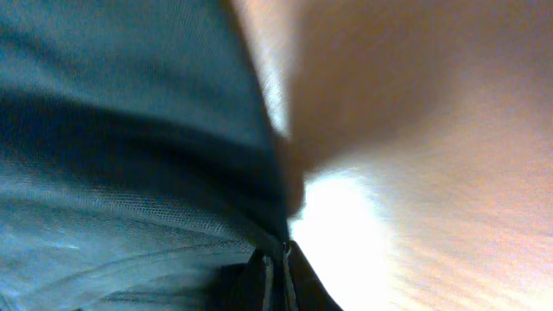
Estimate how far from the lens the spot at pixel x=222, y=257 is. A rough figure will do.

roughly 13 cm

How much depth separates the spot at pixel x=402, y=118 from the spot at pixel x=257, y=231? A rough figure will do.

roughly 3 cm

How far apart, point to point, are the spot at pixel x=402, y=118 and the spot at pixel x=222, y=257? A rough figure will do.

roughly 10 cm

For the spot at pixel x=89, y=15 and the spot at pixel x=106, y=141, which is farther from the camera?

the spot at pixel x=106, y=141

